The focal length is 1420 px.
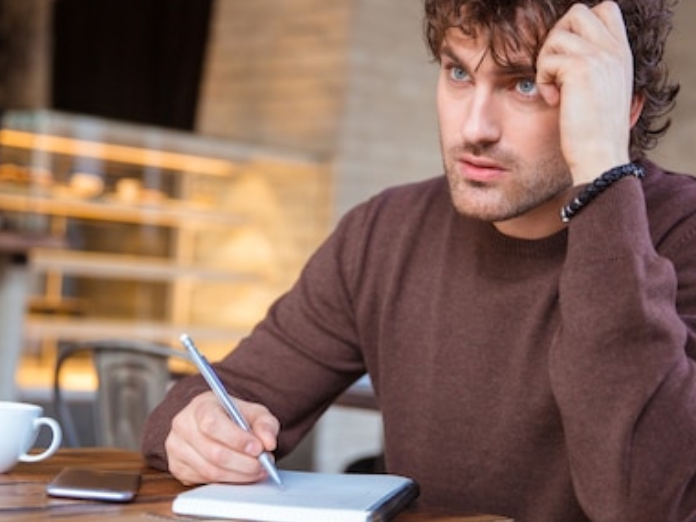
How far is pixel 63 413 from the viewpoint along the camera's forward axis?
2942 millimetres

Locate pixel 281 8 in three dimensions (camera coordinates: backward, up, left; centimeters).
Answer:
(-723, 130, 34)

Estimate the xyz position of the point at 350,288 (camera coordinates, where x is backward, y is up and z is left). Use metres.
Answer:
(-1.85, -0.04, 0.00)

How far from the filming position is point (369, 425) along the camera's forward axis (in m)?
7.00

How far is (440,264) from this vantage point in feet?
5.83

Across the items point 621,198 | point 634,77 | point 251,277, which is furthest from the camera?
point 251,277

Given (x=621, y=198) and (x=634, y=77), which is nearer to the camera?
(x=621, y=198)

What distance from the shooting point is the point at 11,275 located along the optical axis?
4.67 metres

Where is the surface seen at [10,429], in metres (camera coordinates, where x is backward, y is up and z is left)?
(-1.47, -0.18, 0.35)

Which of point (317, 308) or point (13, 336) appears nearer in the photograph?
point (317, 308)

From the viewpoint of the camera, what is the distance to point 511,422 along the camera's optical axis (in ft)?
5.38

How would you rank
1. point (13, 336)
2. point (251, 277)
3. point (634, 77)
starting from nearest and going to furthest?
point (634, 77)
point (13, 336)
point (251, 277)

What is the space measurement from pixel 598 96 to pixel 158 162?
4.68m

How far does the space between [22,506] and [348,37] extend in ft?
18.8

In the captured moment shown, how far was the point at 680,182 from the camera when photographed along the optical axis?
5.63ft

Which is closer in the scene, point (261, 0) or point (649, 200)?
point (649, 200)

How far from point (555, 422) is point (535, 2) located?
18.8 inches

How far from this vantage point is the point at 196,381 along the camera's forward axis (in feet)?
5.87

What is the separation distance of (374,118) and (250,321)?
1.19 m

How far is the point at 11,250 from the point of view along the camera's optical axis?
15.1 feet

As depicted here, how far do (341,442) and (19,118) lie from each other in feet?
7.65

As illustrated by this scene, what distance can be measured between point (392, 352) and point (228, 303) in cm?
499

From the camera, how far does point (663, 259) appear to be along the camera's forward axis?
1.44m
